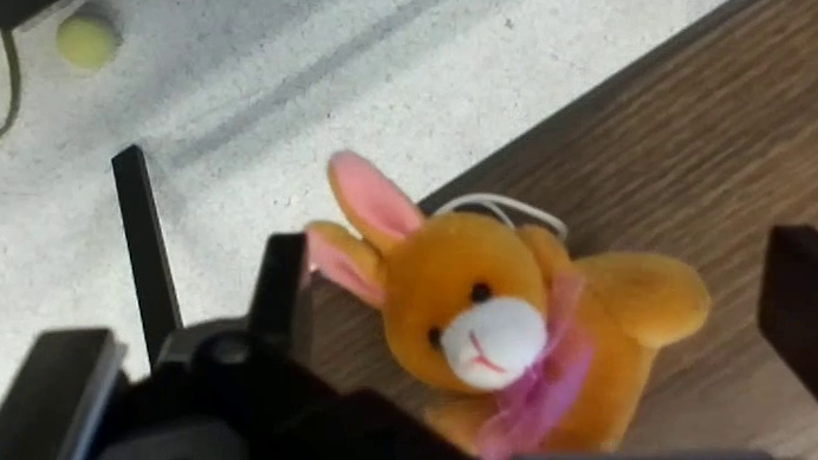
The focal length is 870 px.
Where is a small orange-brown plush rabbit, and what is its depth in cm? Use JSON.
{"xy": [530, 329], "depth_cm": 16.9}
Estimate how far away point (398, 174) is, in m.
0.95
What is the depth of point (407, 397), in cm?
21.1
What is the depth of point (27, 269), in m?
0.97
